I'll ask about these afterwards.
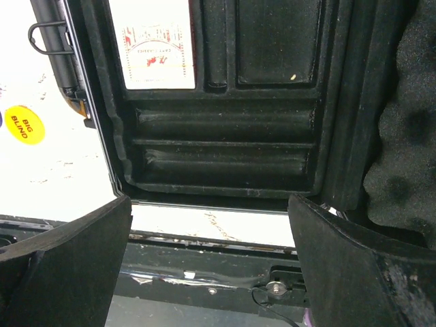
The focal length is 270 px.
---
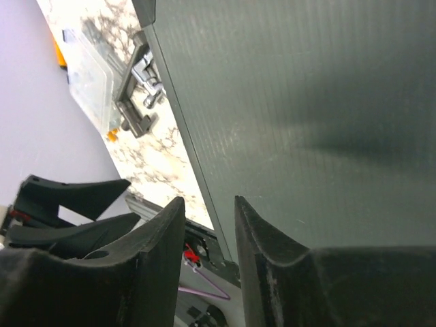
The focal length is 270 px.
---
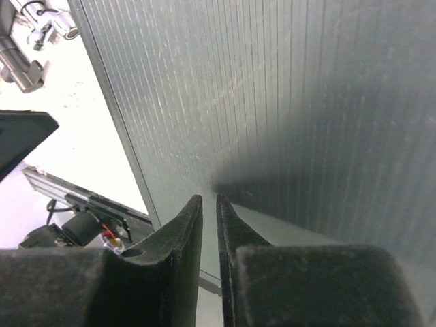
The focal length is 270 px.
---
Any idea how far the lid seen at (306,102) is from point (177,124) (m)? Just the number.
0.069

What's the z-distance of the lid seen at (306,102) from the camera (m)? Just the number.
0.097

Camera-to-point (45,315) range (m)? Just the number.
0.029

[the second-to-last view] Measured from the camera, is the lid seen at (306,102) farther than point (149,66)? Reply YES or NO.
NO

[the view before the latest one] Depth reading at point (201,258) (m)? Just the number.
0.656

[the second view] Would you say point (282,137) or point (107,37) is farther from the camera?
point (107,37)

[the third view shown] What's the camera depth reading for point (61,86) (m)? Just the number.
0.371

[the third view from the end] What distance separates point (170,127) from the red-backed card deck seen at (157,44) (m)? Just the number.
0.080

